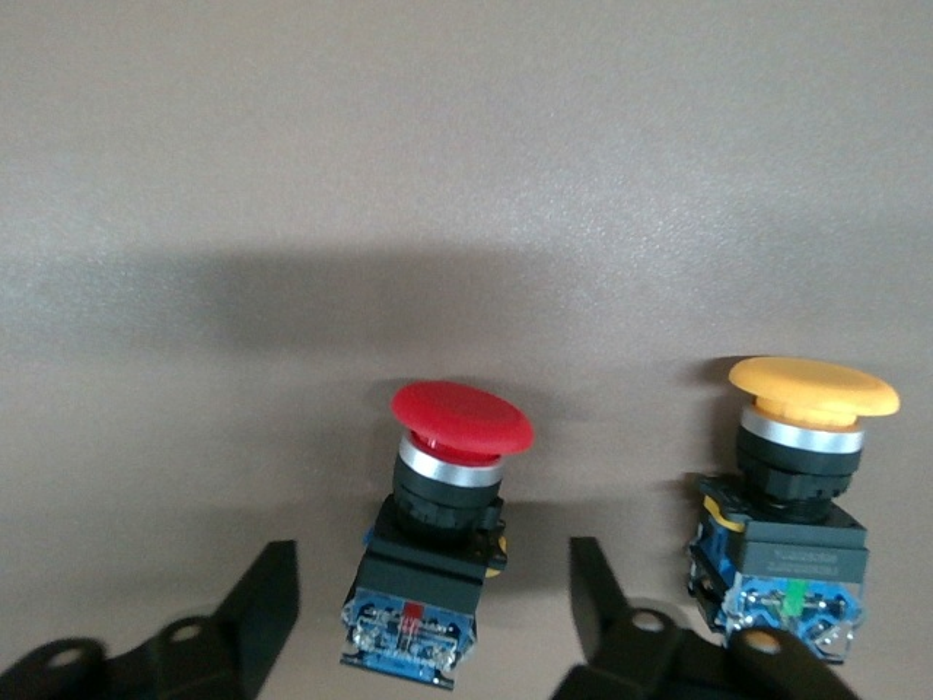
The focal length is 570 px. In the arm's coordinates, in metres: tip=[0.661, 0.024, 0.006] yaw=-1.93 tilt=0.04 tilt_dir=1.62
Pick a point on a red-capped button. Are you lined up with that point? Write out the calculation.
Red-capped button: pixel (438, 543)
Going straight down, the gripper lands at: (432, 557)
Error right in the image ≈ 0.002 m
Error up in the image ≈ 0.011 m
Image right, in the arm's axes = (cos(yaw), sin(yaw)) = (cos(-1.93), sin(-1.93)) = (-0.352, -0.936)
Image up, in the arm's axes = (-sin(yaw), cos(yaw)) = (0.936, -0.352)
Move = error right × image right + error up × image up = 0.002 × (-0.352, -0.936) + 0.011 × (0.936, -0.352) = (0.010, -0.006) m
Goal = tip + move = (0.661, 0.024) + (0.010, -0.006) = (0.671, 0.018) m
Length of the move = √(0.010² + (-0.006)²) = 0.012 m
Lined up (within 0.02 m)? 0.012 < 0.02, so yes
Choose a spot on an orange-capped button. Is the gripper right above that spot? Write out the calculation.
Orange-capped button: pixel (790, 496)
Going straight down, the gripper lands at: (432, 557)
Error right in the image ≈ 0.093 m
Error up in the image ≈ 0.024 m
Image right, in the arm's axes = (cos(yaw), sin(yaw)) = (cos(-1.93), sin(-1.93)) = (-0.352, -0.936)
Image up, in the arm's axes = (-sin(yaw), cos(yaw)) = (0.936, -0.352)
Move = error right × image right + error up × image up = 0.093 × (-0.352, -0.936) + 0.024 × (0.936, -0.352) = (-0.010, -0.095) m
Goal = tip + move = (0.661, 0.024) + (-0.010, -0.095) = (0.651, -0.071) m
Length of the move = √((-0.010)² + (-0.095)²) = 0.096 m
Lined up (within 0.02 m)? 0.096 ≥ 0.02, so no
